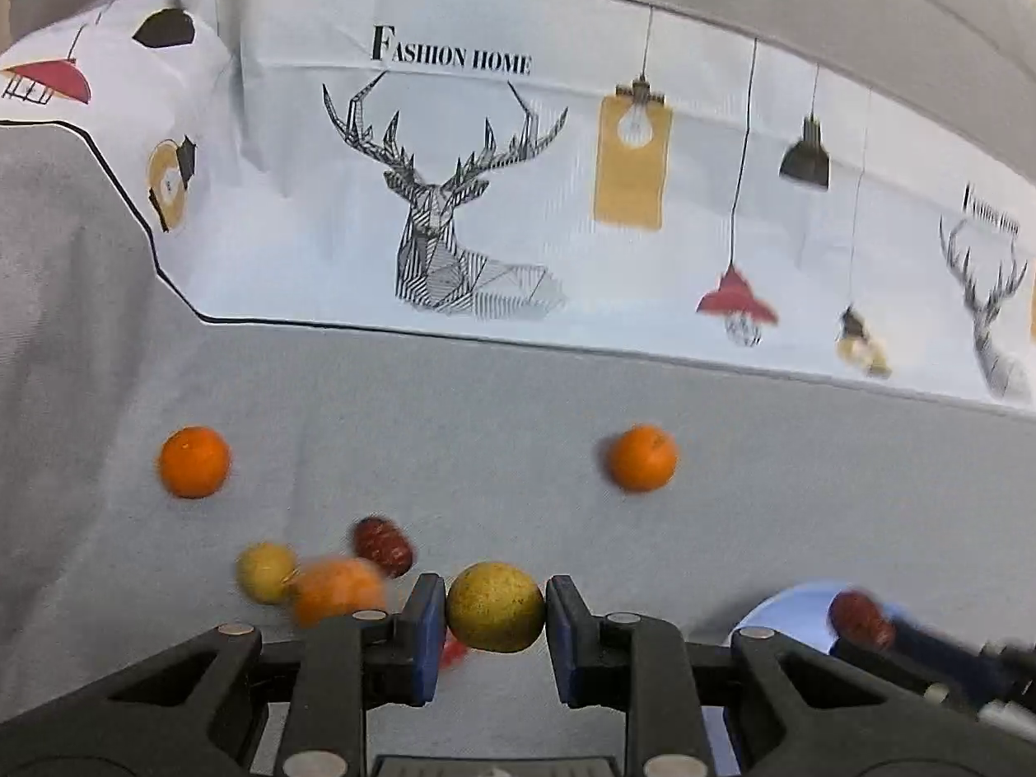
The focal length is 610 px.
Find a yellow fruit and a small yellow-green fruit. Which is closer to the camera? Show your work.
Yellow fruit: at (263, 570), depth ≈ 25.4 cm
Small yellow-green fruit: at (494, 606), depth ≈ 14.1 cm
Depths: 14.1 < 25.4
Closer to the camera: small yellow-green fruit
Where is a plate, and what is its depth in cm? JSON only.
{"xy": [789, 615], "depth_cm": 29.2}
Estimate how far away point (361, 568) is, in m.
0.257
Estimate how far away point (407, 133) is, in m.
0.436
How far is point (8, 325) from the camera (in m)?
0.198
